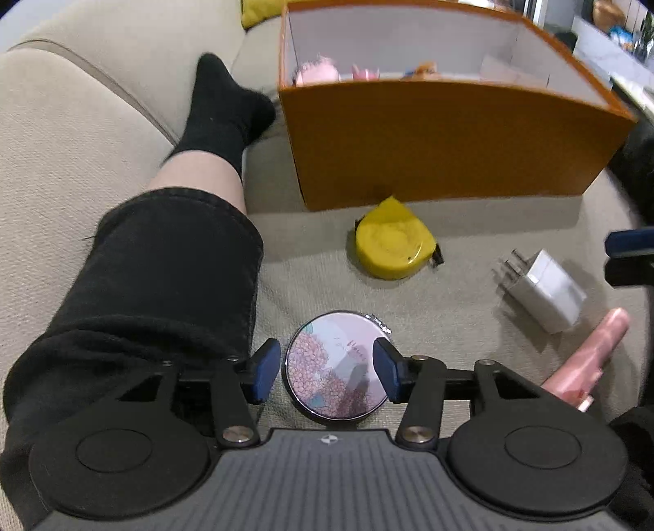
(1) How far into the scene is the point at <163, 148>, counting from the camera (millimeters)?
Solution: 278 mm
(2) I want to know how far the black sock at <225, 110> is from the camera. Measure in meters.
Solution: 0.294 m
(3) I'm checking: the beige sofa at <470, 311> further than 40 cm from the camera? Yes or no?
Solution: No
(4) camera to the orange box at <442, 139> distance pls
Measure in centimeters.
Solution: 17.6 cm
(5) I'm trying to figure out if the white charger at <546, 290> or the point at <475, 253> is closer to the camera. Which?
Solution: The white charger at <546, 290>
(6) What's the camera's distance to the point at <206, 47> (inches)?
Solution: 14.6 in
